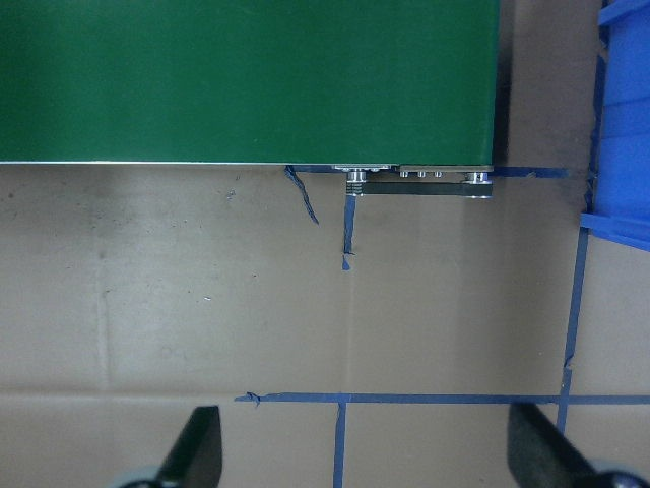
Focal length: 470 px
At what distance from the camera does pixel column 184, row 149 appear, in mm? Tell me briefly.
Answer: Pixel column 184, row 149 appears at a camera distance of 385 mm.
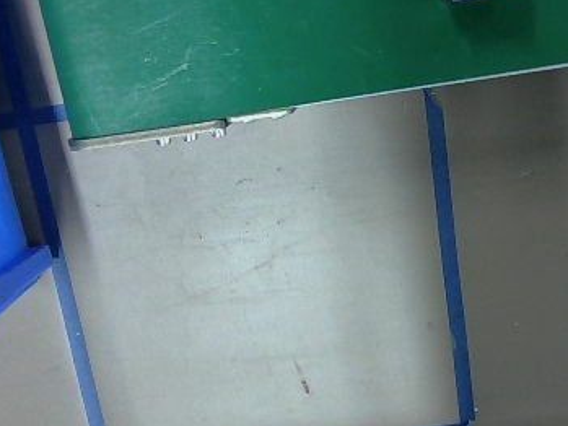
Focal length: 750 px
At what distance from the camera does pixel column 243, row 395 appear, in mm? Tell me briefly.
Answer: Pixel column 243, row 395 appears at a camera distance of 498 mm.
